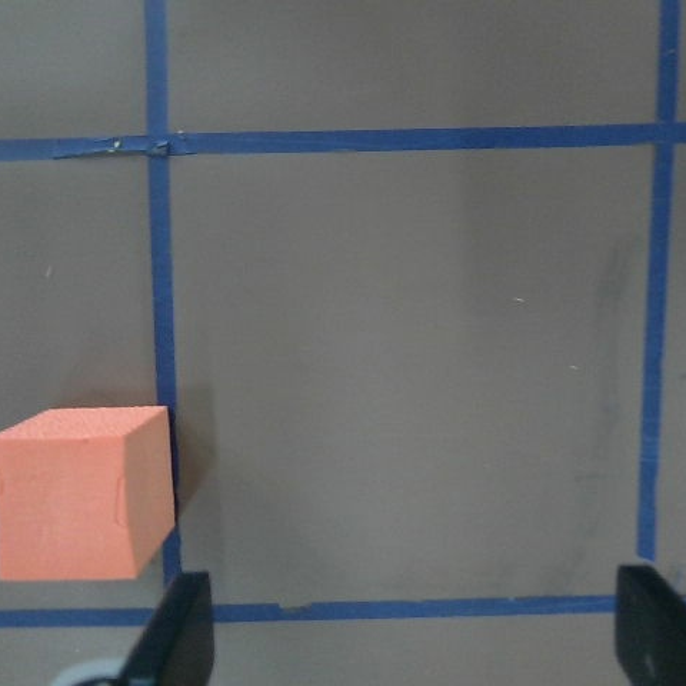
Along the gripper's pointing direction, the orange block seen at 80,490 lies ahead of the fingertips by 0.111 metres.
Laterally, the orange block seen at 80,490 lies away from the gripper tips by 0.128 metres left.
